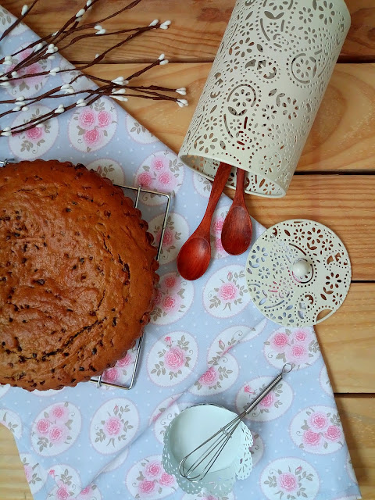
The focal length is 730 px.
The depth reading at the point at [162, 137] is 80.1 centimetres.
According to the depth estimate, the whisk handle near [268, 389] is 77.8 centimetres from the camera.
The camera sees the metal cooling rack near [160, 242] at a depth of 78.8 centimetres.
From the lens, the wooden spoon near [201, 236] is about 77.8 centimetres away.
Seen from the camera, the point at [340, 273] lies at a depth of 78.5 centimetres.
